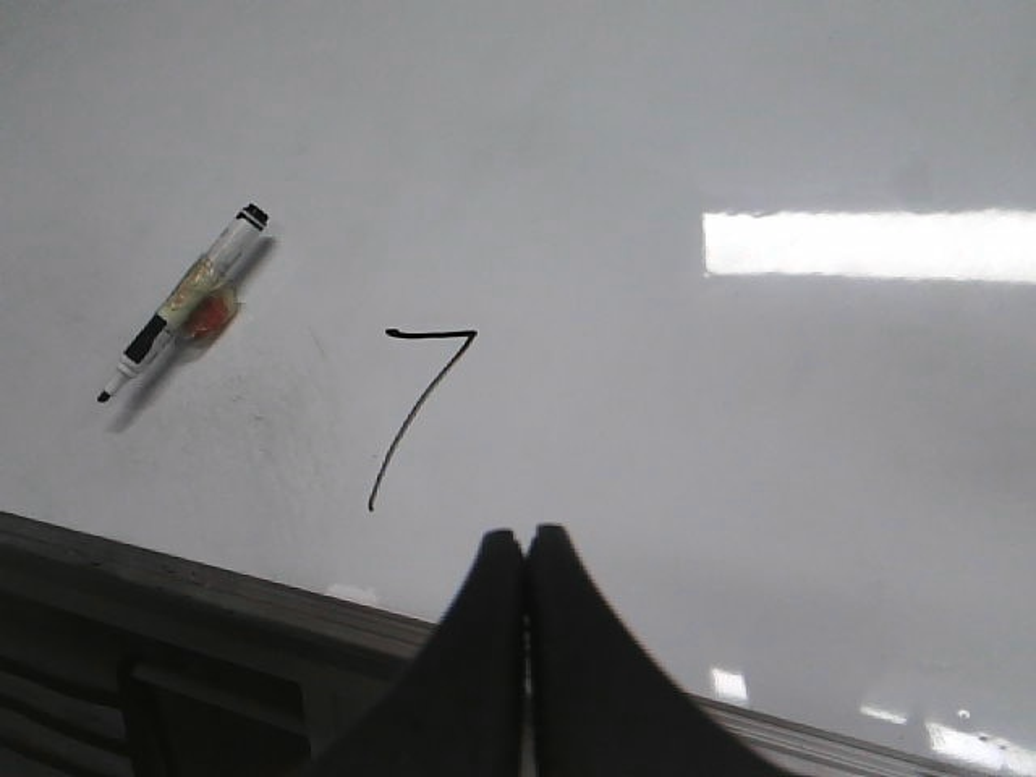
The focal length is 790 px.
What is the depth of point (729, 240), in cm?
37.0
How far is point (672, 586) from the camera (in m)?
0.327
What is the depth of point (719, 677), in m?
0.310
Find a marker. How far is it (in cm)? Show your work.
Position in the image: (206, 274)
Edge pixels: (97, 400), (261, 212)
Apparent size = sqrt((261 - 97)^2 + (400 - 212)^2) = 249 px
True size ≈ 13.7 cm
Depth = focal length * true size / apparent size = 790 * 13.7 / 249 = 43.5 cm
